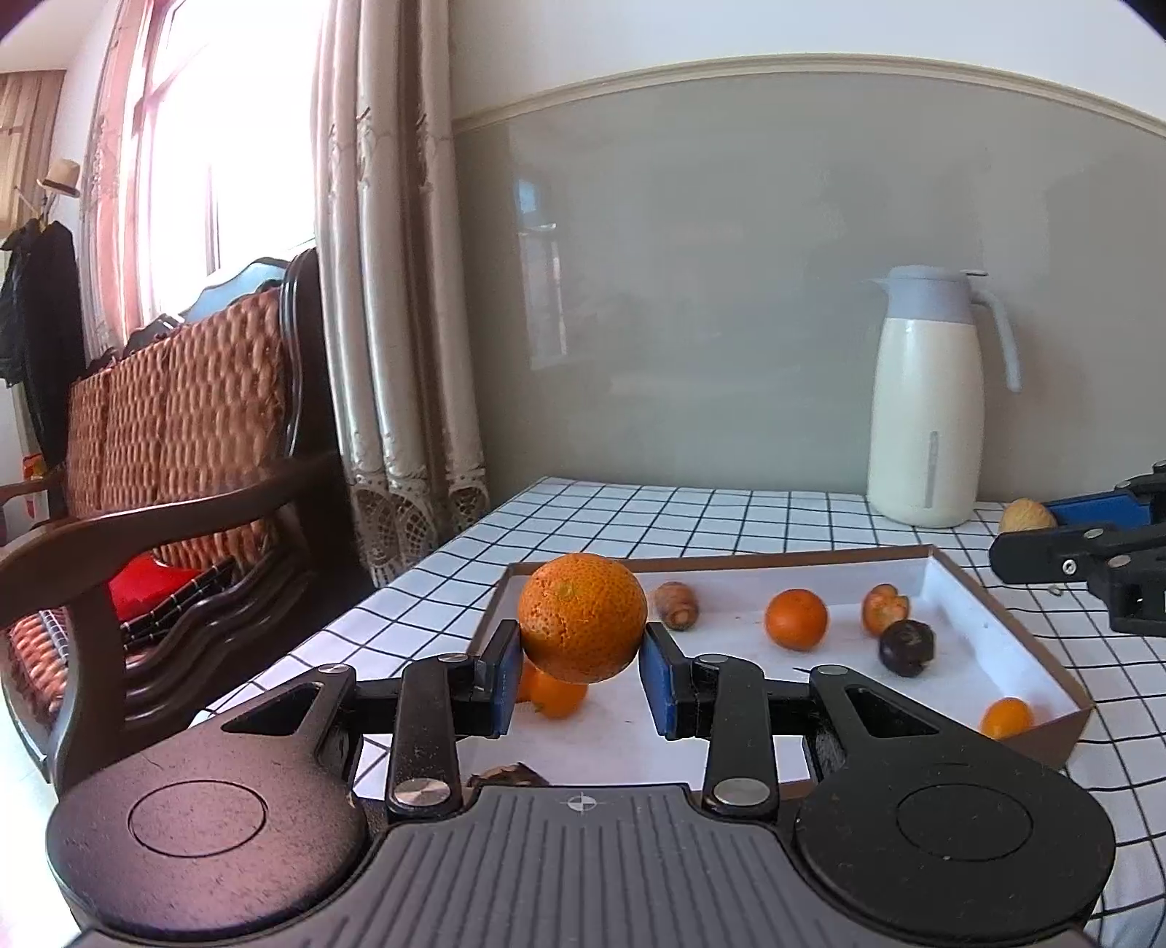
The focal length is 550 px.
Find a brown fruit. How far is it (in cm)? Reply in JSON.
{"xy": [676, 604], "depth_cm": 36.5}
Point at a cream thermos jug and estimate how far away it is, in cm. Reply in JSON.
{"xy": [930, 402], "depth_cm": 46.0}
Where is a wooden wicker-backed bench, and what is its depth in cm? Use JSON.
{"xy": [183, 453], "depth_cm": 86.6}
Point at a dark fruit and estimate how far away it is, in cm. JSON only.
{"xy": [906, 646], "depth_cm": 28.7}
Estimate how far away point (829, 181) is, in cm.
52.4
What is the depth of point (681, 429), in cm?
69.4
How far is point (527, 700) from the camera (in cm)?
29.6
